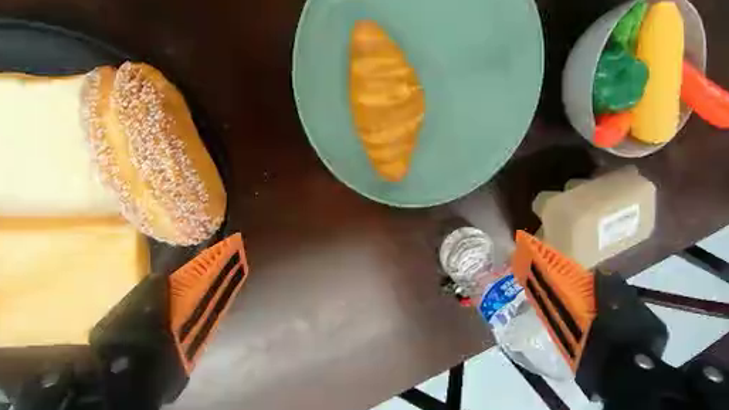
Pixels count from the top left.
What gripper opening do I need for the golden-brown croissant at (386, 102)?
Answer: Looks like 6.3 cm.
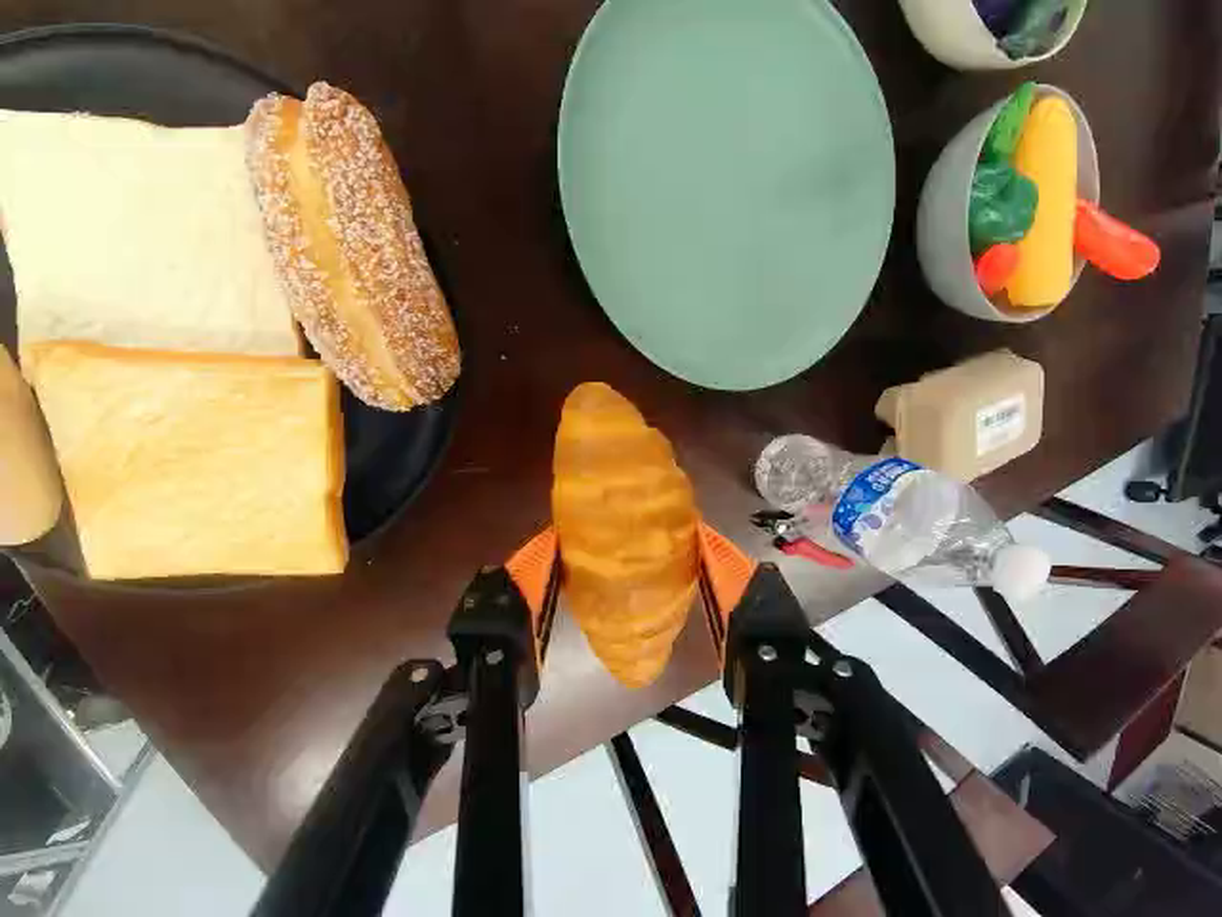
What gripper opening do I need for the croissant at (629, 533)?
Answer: Looks like 5.6 cm.
